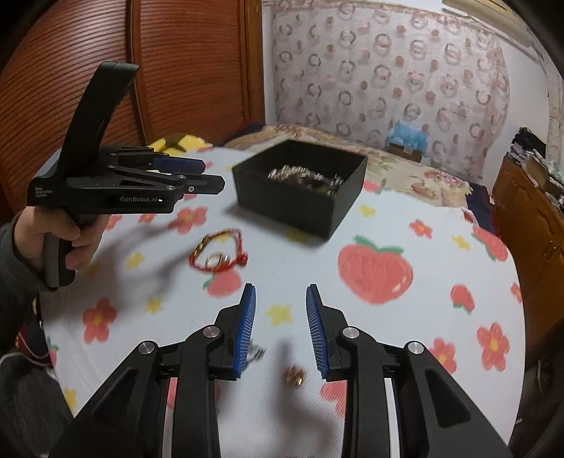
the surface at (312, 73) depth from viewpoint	164.3 centimetres
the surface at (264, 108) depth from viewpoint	209.1 centimetres
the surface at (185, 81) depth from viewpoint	77.4 centimetres
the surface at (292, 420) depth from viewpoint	10.5 centimetres
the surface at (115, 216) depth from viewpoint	28.4 centimetres
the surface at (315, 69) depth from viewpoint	159.9 centimetres
